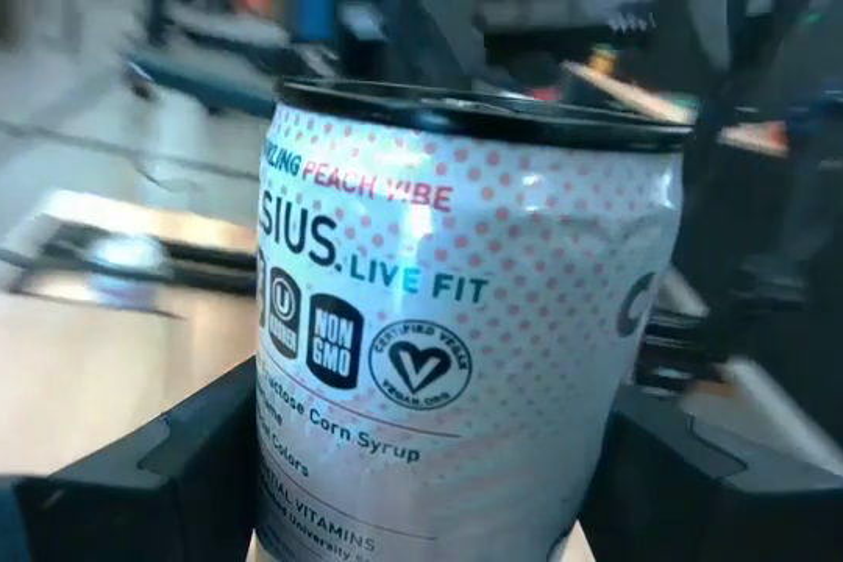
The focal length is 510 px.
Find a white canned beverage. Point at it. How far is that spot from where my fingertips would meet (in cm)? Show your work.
Where the fingertips would meet: at (410, 375), depth ≈ 11.0 cm
White canned beverage: at (469, 213), depth ≈ 5.4 cm
Forward = object depth - fingertip depth = 5.4 - 11.0 = -5.6 cm
Right of the fingertips ≈ 0.1 cm
Down from the fingertips ≈ -2.7 cm
Straight-line distance = √(forward² + right² + down²) = √((-5.6)² + 0.1² + (-2.7)²) = 6.2 cm
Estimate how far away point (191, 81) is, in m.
0.933
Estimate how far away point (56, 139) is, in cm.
267.9
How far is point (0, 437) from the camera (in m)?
0.269
